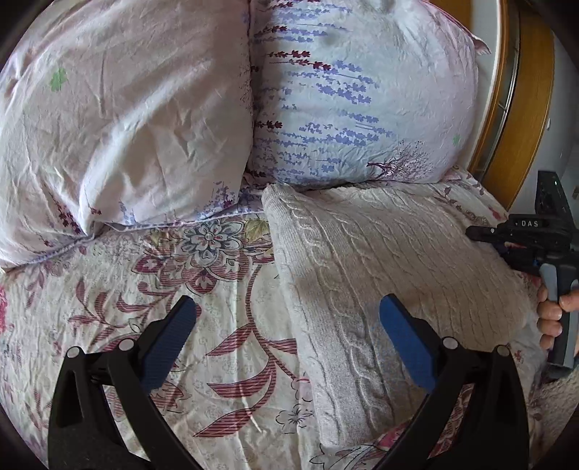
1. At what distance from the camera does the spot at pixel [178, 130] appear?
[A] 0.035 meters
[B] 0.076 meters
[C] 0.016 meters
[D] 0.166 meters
[D]
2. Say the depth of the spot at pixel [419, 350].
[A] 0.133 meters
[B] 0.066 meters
[B]
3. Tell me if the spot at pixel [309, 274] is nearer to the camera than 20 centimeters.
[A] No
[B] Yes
[B]
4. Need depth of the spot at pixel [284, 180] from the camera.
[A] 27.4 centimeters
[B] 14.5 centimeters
[A]
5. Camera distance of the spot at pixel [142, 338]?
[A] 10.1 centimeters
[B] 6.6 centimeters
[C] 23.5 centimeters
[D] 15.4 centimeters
[B]
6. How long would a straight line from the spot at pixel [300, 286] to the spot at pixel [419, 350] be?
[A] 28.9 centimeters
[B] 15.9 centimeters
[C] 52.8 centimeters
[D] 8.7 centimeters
[D]
